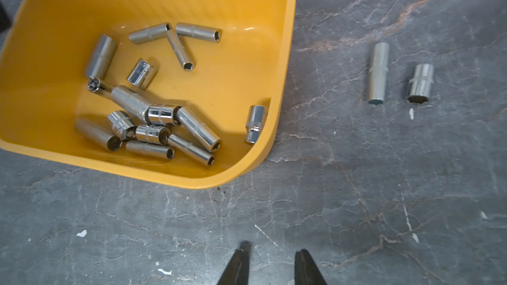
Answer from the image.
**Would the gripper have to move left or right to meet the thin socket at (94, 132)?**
left

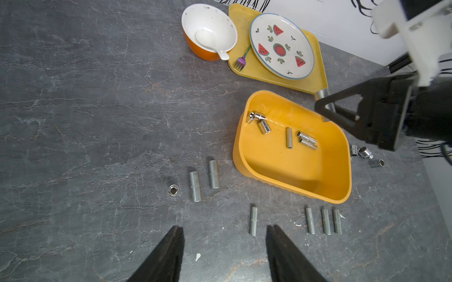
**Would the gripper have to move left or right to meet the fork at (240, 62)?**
right

